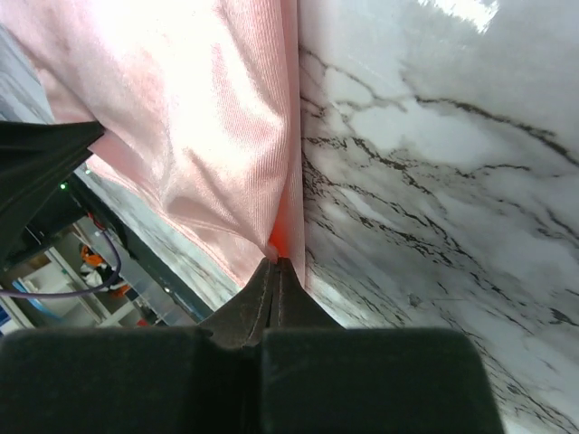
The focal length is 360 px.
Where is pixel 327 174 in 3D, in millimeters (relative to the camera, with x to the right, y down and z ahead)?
(11, -14, 111)

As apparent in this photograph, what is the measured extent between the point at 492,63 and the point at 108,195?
0.396 metres

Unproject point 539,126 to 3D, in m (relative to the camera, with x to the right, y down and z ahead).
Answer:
(0.044, -0.016, 0.062)

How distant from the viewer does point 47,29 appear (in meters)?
0.193

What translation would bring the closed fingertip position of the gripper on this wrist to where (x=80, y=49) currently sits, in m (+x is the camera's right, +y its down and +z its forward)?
(-0.102, -0.106, 0.030)

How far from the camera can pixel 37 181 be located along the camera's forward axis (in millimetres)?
202

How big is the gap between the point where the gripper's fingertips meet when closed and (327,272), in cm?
2.1

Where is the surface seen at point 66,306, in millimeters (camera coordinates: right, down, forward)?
(-1345, 520, 2096)

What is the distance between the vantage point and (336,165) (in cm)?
10.5

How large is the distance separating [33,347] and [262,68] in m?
0.083

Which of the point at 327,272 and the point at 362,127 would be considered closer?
the point at 362,127

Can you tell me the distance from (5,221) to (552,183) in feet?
0.795

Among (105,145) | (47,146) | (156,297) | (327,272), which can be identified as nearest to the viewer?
(327,272)

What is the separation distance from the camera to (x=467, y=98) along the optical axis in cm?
6.8

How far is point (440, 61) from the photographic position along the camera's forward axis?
0.067 metres

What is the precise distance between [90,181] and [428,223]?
41.0cm

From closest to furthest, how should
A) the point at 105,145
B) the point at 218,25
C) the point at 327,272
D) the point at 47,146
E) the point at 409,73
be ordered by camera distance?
1. the point at 409,73
2. the point at 218,25
3. the point at 327,272
4. the point at 47,146
5. the point at 105,145

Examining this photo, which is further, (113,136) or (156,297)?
(156,297)

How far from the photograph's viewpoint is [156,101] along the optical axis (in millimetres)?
158

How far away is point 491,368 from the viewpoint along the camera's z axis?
4.52 inches

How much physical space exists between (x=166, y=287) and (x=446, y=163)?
45.6cm

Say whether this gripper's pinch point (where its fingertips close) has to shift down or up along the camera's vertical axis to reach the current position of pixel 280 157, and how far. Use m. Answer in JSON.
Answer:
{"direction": "up", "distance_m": 0.039}

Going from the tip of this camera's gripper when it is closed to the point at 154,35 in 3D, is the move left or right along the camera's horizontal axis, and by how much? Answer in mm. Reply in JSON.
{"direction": "left", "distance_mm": 44}

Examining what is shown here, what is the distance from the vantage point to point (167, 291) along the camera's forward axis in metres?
0.487

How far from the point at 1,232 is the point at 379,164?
0.684ft

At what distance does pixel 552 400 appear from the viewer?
0.104 meters

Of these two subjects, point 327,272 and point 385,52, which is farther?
point 327,272
